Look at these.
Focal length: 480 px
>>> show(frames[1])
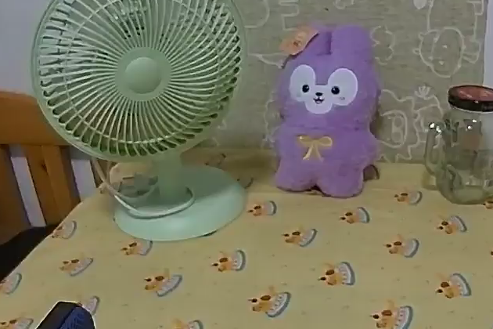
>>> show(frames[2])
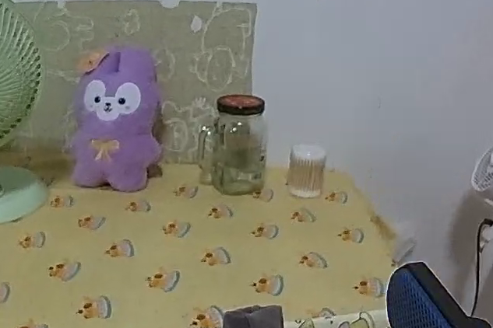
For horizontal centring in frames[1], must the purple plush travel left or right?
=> left
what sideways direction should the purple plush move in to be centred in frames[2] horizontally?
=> right
